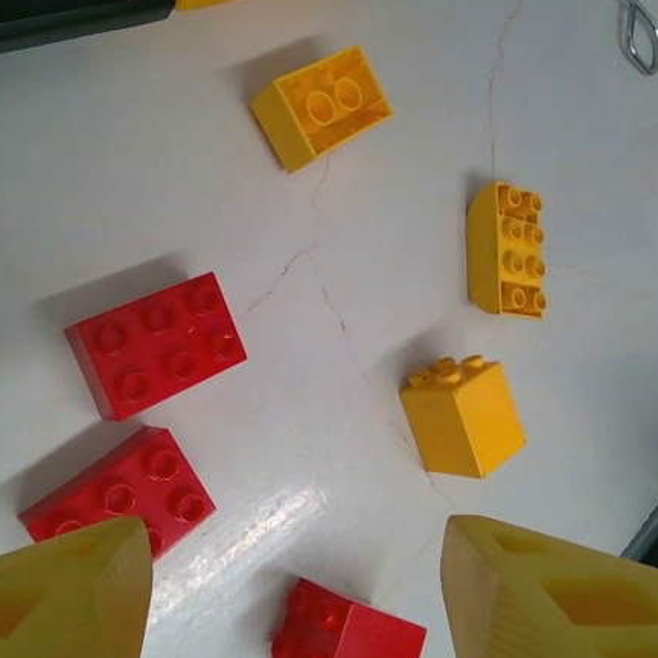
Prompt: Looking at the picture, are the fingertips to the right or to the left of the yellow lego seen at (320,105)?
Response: left

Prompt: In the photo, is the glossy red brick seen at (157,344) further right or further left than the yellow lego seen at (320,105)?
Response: left

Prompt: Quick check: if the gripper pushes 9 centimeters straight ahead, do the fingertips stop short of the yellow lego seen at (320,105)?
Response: yes

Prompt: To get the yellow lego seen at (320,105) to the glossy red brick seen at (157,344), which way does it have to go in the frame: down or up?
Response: down

